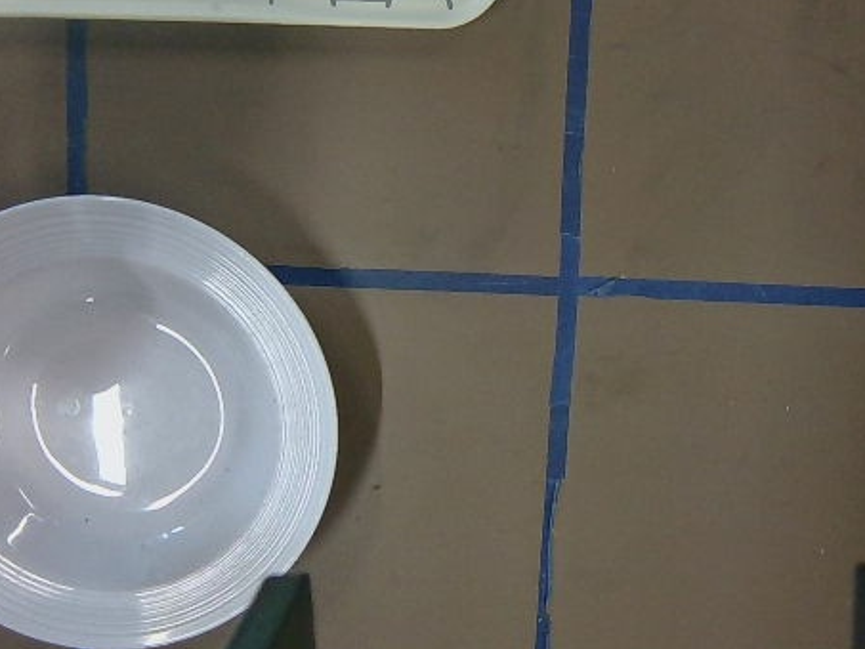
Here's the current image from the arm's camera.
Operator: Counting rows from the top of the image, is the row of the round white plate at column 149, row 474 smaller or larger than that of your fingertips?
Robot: smaller
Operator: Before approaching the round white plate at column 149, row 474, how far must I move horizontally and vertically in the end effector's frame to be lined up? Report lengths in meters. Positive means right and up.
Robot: -0.199, -0.074
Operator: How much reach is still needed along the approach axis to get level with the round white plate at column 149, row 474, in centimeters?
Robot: 28.9
